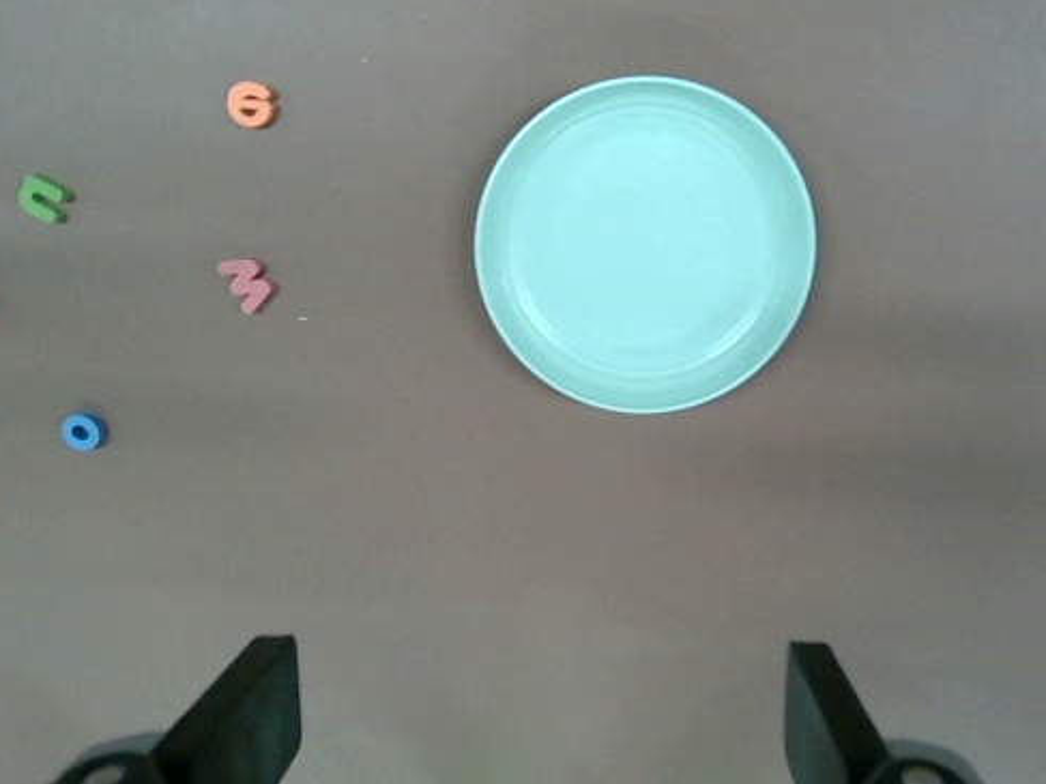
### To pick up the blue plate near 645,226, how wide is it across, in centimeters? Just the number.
20

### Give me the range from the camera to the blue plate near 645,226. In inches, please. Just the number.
20

